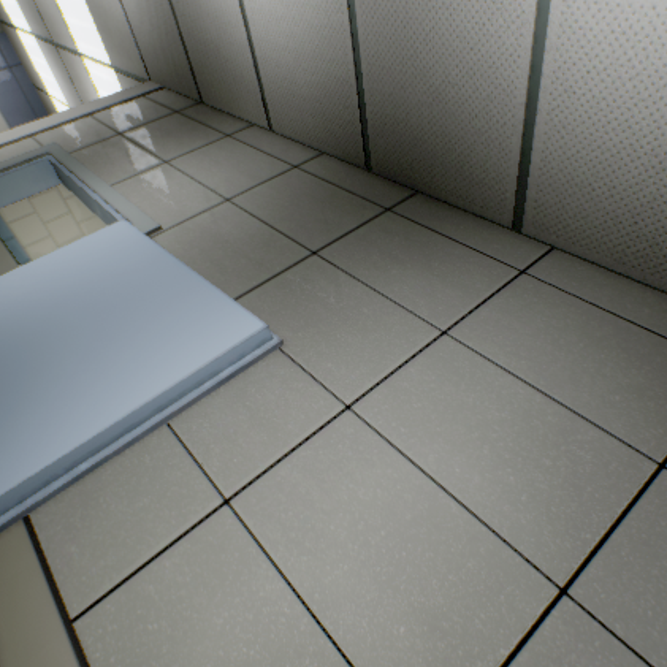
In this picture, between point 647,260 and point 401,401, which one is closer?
point 401,401

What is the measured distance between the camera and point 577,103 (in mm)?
1750

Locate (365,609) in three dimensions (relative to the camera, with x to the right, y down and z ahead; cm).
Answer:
(8, 69, 127)

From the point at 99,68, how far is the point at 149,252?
182 inches

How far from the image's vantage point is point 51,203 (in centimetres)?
454

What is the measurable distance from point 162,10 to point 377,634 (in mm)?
4305

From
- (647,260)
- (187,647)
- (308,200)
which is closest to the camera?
(187,647)

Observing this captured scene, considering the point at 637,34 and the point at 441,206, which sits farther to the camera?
the point at 441,206

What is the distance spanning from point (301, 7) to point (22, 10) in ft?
21.3

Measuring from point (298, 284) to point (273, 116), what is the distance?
66.7 inches

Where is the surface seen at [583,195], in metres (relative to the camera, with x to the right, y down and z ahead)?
(0.97, -0.53, 1.92)

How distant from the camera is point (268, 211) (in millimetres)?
2765

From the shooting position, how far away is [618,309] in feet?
6.12

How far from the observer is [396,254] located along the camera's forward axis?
7.60 feet

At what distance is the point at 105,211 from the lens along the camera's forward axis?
3107 mm

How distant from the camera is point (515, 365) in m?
1.75

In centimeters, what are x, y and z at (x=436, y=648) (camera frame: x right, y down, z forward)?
(24, 74, 119)

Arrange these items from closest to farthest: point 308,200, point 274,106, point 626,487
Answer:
point 626,487 → point 308,200 → point 274,106

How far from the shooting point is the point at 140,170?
134 inches

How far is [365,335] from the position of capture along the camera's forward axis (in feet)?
6.47

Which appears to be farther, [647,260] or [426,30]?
[426,30]

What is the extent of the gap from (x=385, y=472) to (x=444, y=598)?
381 millimetres

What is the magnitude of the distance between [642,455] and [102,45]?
6.02 m
